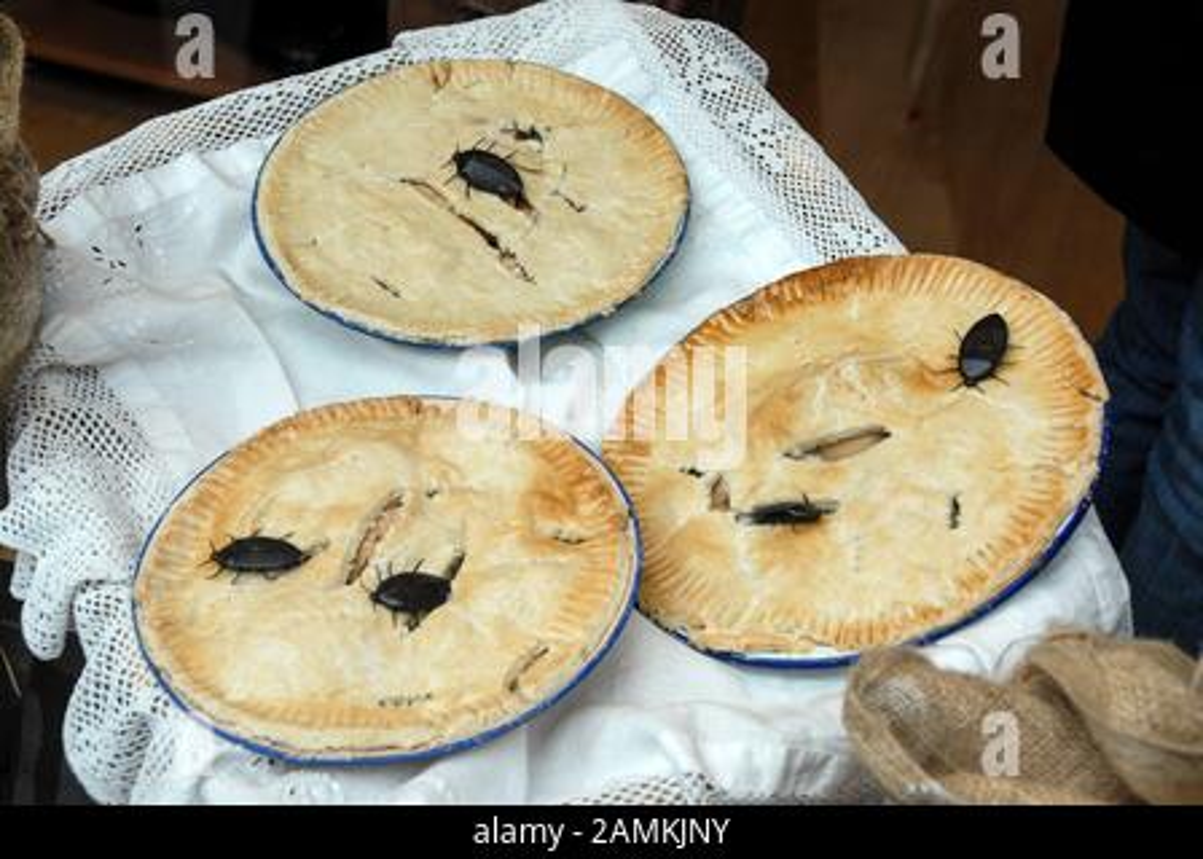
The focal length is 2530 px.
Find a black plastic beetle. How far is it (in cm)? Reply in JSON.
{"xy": [259, 557], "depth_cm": 114.9}
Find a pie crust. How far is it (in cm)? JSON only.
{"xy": [884, 492], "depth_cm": 118.0}
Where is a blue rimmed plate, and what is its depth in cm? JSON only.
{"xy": [345, 613], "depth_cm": 112.3}
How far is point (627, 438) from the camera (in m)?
1.242
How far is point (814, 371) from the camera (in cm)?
124.5
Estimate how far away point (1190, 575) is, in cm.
136.3
